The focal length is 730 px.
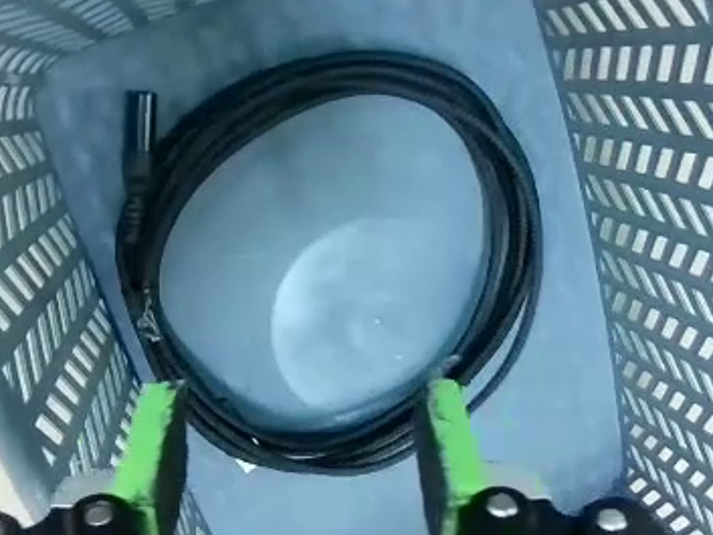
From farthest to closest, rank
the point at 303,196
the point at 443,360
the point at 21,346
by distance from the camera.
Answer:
the point at 443,360
the point at 303,196
the point at 21,346

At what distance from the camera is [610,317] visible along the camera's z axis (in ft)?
1.046

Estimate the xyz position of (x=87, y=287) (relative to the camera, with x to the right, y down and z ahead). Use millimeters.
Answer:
(-100, 8, 260)

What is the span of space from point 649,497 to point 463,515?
10.56 inches

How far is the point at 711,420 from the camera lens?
257mm

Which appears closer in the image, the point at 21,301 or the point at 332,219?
the point at 21,301

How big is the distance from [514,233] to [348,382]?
9.4 cm

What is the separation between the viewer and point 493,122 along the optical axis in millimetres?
278

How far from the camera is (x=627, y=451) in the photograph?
1.132 feet

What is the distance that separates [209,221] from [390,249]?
7.4 centimetres

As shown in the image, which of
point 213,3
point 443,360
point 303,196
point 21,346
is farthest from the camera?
point 443,360

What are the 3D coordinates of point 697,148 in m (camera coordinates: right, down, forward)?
(0.111, -0.037, 0.217)

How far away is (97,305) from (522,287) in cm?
17.2

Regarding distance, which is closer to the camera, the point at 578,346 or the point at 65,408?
the point at 65,408

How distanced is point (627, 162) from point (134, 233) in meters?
0.188

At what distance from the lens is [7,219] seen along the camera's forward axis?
0.194 metres

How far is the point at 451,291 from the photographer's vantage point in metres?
0.308

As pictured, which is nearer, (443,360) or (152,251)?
(152,251)

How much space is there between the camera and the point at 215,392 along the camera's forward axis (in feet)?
0.978

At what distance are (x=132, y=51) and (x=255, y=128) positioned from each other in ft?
0.181

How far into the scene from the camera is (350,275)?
296 millimetres

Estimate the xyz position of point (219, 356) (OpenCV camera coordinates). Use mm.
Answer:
(-56, 37, 295)

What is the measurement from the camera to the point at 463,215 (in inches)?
11.77
